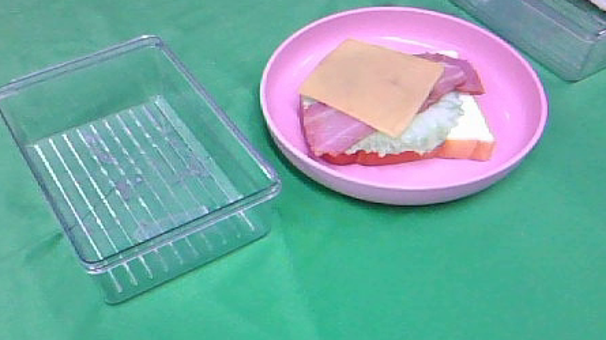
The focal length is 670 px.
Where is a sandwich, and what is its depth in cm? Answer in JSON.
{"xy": [377, 104], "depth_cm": 49.1}
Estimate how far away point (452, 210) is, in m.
0.47
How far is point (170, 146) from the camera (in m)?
0.51
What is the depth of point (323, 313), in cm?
42.0
